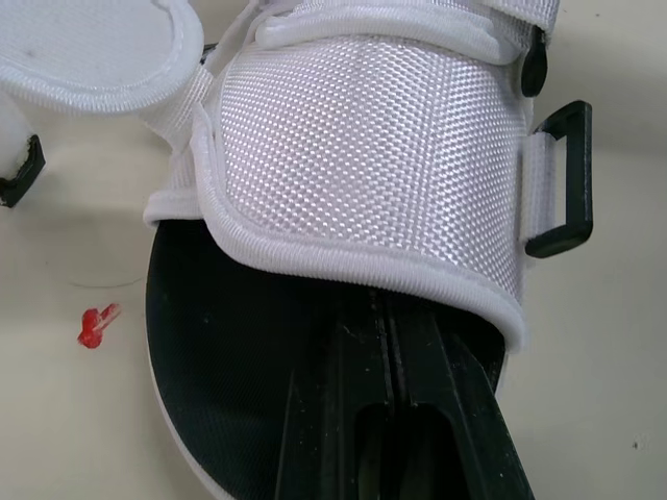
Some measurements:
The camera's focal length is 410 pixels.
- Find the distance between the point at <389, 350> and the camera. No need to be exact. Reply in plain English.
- It's about 64mm away.
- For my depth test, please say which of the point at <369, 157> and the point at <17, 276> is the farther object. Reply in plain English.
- The point at <17, 276> is the farther one.
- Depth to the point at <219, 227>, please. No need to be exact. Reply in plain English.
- Its depth is about 74mm.
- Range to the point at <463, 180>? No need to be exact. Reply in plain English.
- Roughly 77mm.
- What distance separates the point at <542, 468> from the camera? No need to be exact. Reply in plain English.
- The camera is 92mm from the point at <542, 468>.
